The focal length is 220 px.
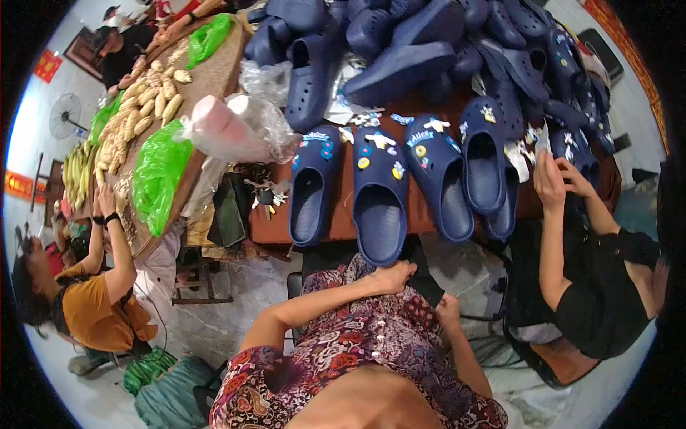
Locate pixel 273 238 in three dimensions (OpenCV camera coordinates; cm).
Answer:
(-16.0, 6.6, 50.8)

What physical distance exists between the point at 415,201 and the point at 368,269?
22.2 centimetres

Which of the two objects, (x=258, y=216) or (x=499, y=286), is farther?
(x=499, y=286)

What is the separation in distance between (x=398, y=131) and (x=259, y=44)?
1.467ft

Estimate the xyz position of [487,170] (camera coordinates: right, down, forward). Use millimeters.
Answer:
(306, -86, 381)

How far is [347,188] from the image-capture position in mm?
515

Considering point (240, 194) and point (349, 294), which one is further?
point (240, 194)

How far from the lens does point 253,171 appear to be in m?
0.539

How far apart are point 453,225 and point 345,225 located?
245 millimetres

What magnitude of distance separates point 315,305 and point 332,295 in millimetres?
39

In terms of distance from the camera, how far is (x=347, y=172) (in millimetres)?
519

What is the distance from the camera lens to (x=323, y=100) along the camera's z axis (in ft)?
1.680

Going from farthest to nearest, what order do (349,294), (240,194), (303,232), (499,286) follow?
(499,286)
(240,194)
(303,232)
(349,294)

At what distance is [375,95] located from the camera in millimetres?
487

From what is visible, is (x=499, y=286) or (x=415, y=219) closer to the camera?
(x=415, y=219)

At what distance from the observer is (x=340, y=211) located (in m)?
0.506

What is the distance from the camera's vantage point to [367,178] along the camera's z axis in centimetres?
42.6

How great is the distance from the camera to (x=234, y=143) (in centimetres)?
42.1

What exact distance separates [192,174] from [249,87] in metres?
0.272

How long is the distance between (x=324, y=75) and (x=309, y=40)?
0.108 metres

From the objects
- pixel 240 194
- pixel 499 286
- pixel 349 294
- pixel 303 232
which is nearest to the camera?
pixel 349 294

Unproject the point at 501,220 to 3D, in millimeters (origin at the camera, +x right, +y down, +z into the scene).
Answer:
(389, 23, 428)

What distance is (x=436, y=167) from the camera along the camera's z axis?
0.412 meters
